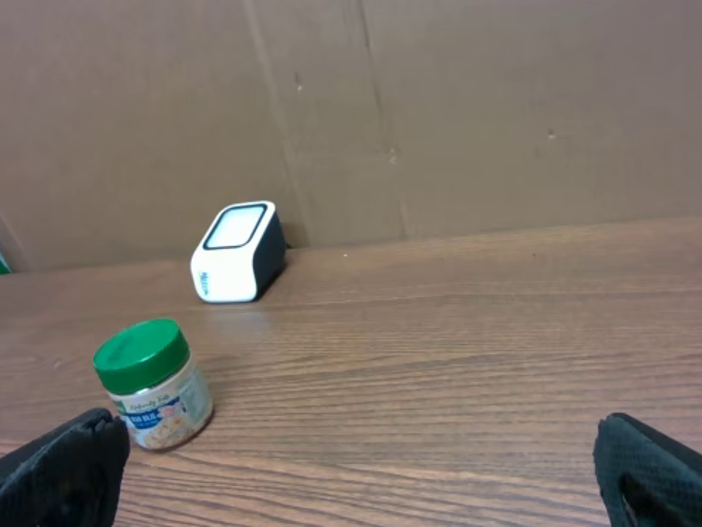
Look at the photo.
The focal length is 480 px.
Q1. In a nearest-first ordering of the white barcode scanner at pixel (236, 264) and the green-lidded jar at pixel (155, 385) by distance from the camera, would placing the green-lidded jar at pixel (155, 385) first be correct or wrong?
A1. correct

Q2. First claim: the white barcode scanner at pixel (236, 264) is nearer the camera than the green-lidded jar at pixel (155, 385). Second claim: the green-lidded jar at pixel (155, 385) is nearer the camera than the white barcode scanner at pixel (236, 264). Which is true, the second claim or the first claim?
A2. the second claim

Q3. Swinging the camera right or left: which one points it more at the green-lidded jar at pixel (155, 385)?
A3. left

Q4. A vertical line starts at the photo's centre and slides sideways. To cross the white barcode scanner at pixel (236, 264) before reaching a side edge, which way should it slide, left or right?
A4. left

